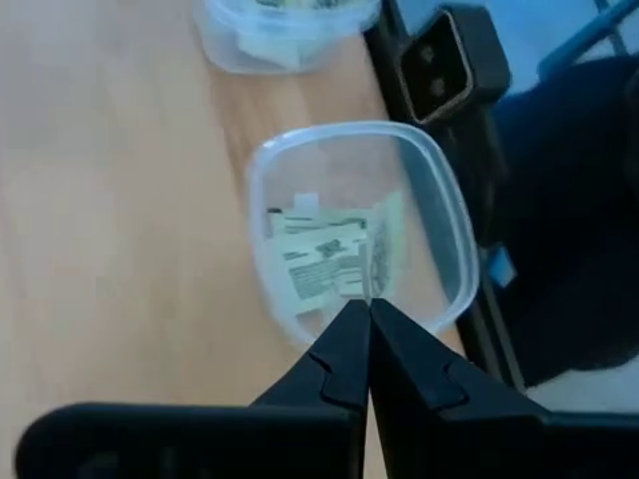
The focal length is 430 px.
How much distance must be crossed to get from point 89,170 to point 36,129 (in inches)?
1.09

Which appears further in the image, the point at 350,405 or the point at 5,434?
the point at 5,434

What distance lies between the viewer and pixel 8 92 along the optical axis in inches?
7.15

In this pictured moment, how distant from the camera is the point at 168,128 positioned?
20.1cm

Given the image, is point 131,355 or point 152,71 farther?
point 152,71

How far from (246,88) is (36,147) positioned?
9.9cm

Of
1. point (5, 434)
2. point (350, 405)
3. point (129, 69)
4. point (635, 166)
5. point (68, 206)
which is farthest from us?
point (635, 166)

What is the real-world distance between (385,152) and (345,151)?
2.4 centimetres

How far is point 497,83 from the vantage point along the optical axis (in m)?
0.20

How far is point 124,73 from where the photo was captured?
7.86 inches

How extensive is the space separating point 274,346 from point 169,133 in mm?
111

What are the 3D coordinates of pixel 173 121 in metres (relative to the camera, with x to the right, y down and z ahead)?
(-0.069, -0.056, 0.203)

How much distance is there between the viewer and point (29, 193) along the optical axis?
0.18m

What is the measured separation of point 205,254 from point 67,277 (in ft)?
0.19

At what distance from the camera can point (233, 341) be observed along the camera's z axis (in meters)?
0.19

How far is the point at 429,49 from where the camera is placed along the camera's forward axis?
0.699 ft

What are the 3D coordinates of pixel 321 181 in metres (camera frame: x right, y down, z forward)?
(0.001, -0.030, 0.222)

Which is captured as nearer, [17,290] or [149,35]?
[17,290]

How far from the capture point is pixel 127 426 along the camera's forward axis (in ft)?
0.11

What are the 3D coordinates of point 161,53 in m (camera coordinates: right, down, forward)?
(-0.077, -0.090, 0.208)

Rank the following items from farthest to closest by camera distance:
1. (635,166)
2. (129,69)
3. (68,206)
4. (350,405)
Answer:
(635,166)
(129,69)
(68,206)
(350,405)

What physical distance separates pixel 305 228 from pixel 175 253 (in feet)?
0.20

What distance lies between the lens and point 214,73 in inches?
8.45
